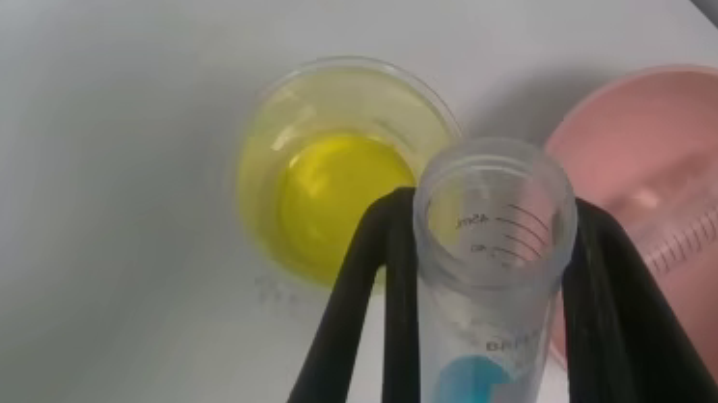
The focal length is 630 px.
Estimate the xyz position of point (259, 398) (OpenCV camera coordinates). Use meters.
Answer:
(-0.046, 0.094, 0.299)

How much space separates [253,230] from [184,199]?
0.035 metres

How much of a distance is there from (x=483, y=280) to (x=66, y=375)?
253mm

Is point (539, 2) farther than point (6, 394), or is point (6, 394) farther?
point (539, 2)

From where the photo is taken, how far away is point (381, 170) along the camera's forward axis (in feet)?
1.004

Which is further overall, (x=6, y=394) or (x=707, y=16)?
(x=707, y=16)

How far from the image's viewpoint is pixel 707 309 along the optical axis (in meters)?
0.286

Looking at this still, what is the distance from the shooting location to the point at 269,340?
0.302m

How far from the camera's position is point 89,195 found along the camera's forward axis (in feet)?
0.999

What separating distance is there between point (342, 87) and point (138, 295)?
5.40 inches

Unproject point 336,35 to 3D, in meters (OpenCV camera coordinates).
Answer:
(-0.010, -0.081, 0.317)

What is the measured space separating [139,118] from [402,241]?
0.229 metres

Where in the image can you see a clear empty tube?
(701,207)

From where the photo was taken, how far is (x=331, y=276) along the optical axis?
11.86 inches

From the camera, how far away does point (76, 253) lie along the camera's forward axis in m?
0.302

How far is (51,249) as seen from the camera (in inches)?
11.88

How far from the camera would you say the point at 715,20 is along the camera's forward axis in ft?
1.062
